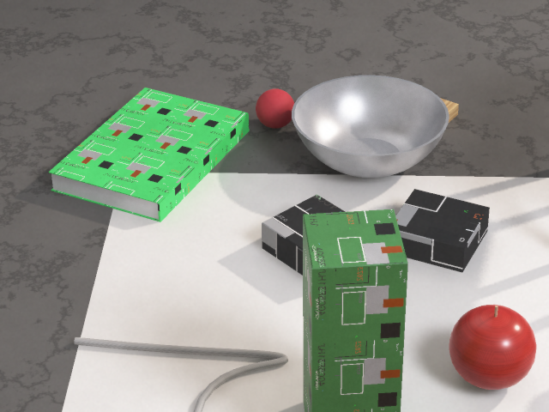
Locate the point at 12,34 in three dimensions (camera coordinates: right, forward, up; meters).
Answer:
(-0.321, 1.694, 0.210)

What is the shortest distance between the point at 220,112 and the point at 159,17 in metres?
0.29

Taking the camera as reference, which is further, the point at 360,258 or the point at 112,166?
the point at 112,166

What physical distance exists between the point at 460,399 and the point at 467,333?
0.06 m

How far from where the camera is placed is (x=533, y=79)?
62.41 inches

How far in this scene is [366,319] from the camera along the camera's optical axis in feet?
3.32

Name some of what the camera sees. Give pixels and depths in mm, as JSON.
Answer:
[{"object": "box", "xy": [441, 229], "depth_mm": 1295}, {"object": "book", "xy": [150, 154], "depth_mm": 1423}]

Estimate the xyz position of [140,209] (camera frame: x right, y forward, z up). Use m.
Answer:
(-0.133, 1.368, -0.003)

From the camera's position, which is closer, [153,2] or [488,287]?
[488,287]

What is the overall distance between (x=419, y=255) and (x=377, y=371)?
0.27 meters

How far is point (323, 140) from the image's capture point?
146.2 cm

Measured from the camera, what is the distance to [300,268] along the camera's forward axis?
128.4 centimetres

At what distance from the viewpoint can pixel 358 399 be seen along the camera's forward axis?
105.7 cm

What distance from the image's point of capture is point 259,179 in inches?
55.97

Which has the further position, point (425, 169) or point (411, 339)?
point (425, 169)

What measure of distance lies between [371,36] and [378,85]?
0.20 meters

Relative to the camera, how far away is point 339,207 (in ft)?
4.52

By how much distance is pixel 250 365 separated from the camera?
1.18 m
